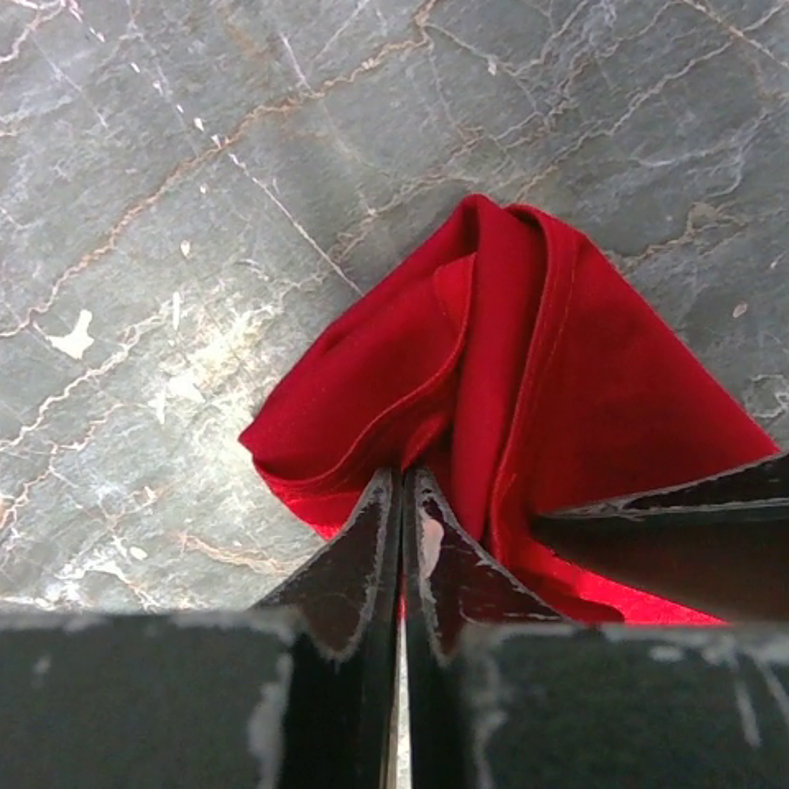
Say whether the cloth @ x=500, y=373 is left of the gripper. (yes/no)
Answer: no
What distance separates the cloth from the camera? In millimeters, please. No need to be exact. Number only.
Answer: 140
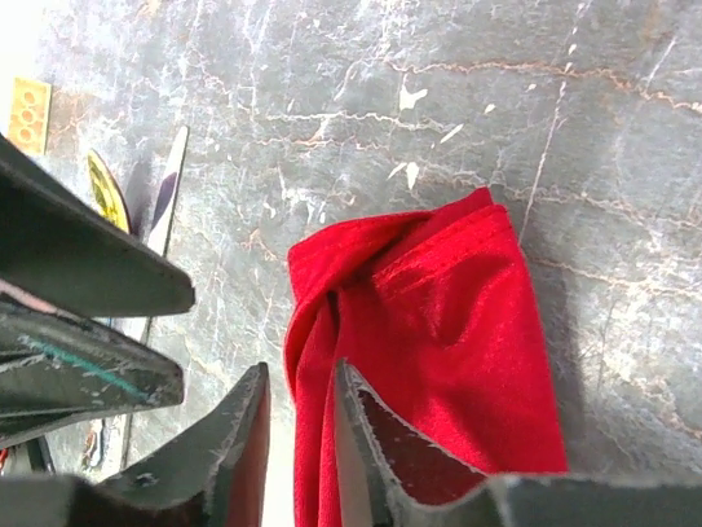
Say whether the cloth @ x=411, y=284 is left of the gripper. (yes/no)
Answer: no
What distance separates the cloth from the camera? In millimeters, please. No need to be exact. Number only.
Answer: 152
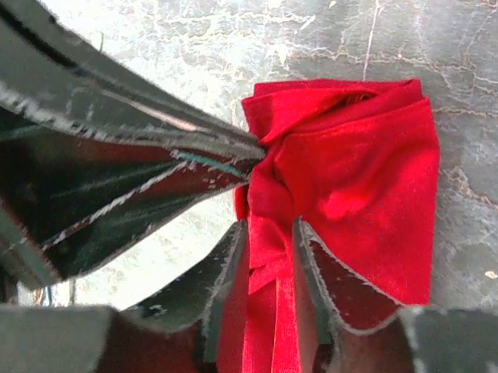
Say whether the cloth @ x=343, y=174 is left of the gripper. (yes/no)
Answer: no
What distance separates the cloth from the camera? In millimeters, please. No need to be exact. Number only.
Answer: 154
